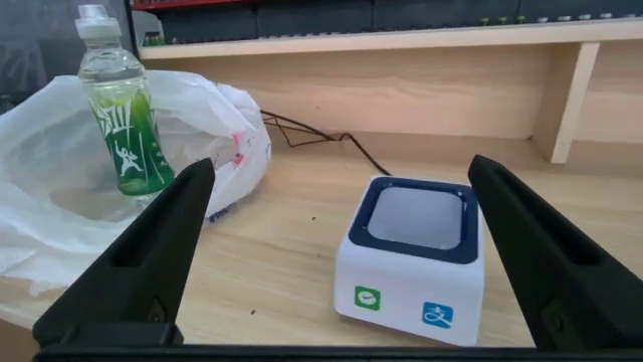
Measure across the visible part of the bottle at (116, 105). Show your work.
Actual span: about 6.6 cm
Edges: (92, 114), (148, 94)
Span in the image = sqrt((148 - 92)^2 + (114 - 94)^2) = 59 px
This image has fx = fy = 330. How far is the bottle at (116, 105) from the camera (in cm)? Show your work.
Depth = focal length * actual span / span in the image = 330 * 6.6 / 59 = 36.9 cm
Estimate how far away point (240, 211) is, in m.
0.40
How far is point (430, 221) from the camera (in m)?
0.25
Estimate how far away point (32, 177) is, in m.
0.38
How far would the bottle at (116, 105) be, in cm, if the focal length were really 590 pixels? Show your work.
Depth = focal length * actual span / span in the image = 590 * 6.6 / 59 = 66.0 cm
